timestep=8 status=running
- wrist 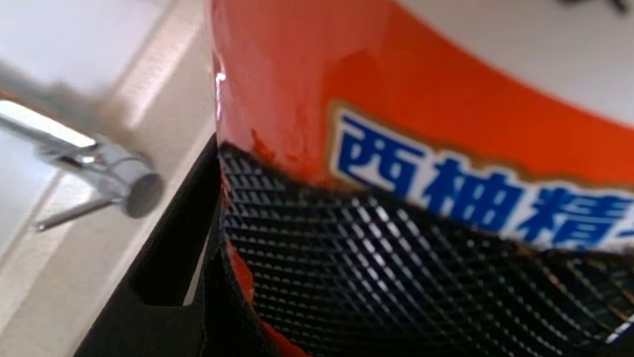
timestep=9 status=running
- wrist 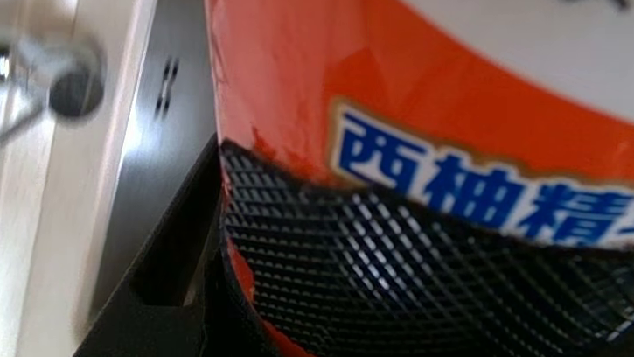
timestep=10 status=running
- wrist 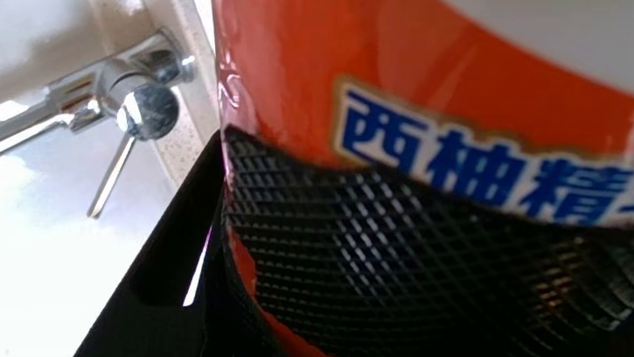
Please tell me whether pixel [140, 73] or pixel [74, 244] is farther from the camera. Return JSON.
{"estimate": "pixel [74, 244]"}
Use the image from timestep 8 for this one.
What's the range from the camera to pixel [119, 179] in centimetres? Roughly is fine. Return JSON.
{"estimate_cm": 49}
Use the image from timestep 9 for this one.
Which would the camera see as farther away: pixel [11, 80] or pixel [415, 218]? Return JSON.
{"estimate": "pixel [11, 80]"}
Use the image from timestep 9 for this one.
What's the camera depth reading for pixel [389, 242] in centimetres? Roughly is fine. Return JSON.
{"estimate_cm": 6}
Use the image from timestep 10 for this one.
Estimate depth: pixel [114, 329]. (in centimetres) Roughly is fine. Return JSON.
{"estimate_cm": 8}
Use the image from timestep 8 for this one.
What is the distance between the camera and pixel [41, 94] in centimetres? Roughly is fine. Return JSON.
{"estimate_cm": 52}
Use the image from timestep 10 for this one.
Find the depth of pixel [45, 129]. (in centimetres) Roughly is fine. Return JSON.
{"estimate_cm": 44}
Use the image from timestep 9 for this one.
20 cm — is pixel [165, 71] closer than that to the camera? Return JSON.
{"estimate": false}
